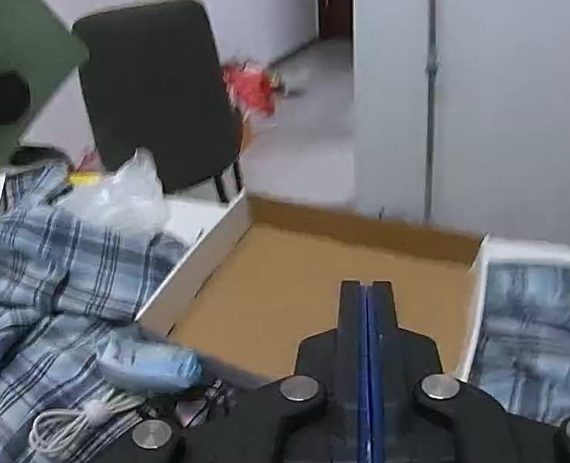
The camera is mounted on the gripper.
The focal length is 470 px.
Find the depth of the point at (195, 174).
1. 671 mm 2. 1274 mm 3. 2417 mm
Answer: 2
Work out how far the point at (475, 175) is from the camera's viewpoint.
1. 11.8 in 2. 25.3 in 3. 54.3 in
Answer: 3
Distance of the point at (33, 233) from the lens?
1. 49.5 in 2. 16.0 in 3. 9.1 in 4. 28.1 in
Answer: 2
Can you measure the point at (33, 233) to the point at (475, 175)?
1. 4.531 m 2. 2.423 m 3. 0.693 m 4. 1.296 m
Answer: 4
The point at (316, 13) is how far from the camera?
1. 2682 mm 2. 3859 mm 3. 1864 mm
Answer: 2
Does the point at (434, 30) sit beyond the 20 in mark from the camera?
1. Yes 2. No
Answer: 1
